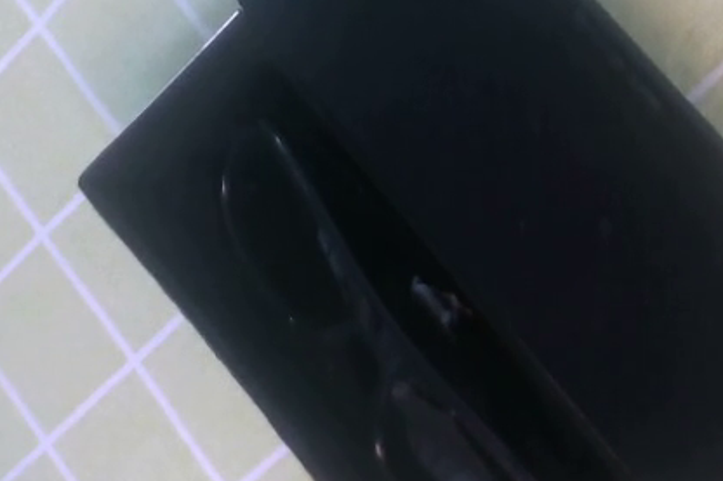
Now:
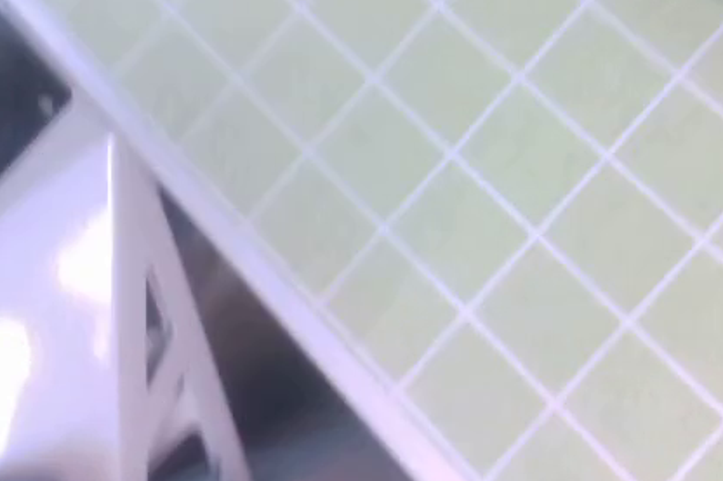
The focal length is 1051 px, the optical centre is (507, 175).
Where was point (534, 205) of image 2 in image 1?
out of view
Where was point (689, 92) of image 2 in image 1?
out of view
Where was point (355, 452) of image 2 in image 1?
out of view
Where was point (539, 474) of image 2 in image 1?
out of view
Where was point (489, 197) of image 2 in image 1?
out of view
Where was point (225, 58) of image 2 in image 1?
out of view
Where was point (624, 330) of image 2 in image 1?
out of view
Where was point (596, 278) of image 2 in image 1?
out of view
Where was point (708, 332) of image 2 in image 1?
out of view
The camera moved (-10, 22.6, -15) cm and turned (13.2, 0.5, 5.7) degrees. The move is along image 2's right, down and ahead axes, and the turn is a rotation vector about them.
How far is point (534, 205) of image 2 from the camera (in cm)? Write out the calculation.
Same point in image 1: out of view, so can't triangulate
Depth by eye: about 40.8 cm
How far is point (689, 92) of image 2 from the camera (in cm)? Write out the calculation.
Same point in image 1: out of view, so can't triangulate
Depth by eye: about 39.9 cm
